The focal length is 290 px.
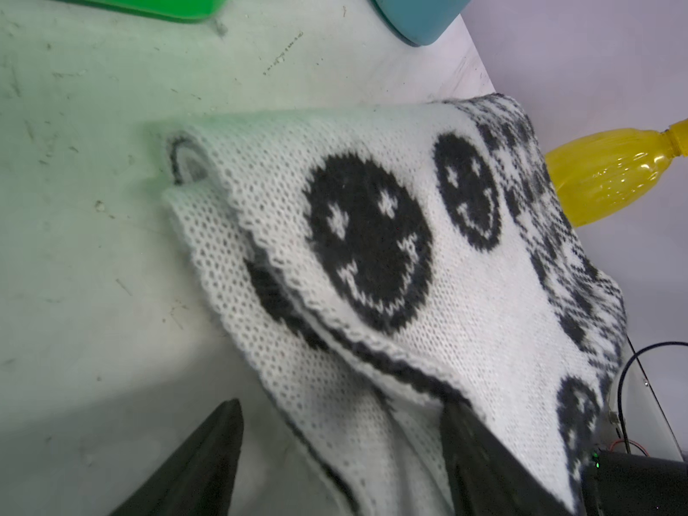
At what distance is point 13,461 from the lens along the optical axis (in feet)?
0.247

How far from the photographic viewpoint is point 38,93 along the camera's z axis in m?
0.098

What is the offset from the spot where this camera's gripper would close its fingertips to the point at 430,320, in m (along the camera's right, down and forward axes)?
(0.033, -0.026, 0.019)

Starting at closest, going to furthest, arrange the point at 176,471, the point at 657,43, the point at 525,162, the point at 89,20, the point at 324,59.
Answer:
the point at 176,471
the point at 89,20
the point at 324,59
the point at 525,162
the point at 657,43

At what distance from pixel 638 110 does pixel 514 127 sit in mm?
273

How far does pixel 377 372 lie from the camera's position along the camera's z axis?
8.9 cm

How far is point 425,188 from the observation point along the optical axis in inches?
5.26

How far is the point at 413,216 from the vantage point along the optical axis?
0.407 ft

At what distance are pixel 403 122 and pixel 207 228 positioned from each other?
102mm

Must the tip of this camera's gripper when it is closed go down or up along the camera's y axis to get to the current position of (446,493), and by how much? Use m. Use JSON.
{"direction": "down", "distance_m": 0.026}

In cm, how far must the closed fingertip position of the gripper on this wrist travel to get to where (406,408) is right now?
1.9

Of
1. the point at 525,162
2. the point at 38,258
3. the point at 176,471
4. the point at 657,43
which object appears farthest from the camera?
the point at 657,43

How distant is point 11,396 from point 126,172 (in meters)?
0.070

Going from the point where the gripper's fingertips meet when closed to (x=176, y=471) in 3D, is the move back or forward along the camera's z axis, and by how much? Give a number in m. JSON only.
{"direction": "back", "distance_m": 0.030}

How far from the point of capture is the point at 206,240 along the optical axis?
0.269ft

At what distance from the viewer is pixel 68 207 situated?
0.311ft

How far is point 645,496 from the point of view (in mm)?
196

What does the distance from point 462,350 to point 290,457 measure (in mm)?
80

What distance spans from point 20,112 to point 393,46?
25.8 cm

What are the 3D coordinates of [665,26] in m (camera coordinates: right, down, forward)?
(0.360, -0.242, 0.311)

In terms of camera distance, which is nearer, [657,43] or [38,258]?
[38,258]

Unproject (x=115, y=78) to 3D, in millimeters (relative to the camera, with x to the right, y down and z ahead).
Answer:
(-89, -66, 113)

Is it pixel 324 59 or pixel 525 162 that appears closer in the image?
pixel 324 59

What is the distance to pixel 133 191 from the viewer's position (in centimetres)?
10.7

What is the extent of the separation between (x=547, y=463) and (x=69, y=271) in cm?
20.9

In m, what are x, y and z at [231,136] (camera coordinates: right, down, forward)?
(-0.033, -0.033, 0.085)

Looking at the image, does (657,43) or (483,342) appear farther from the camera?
(657,43)
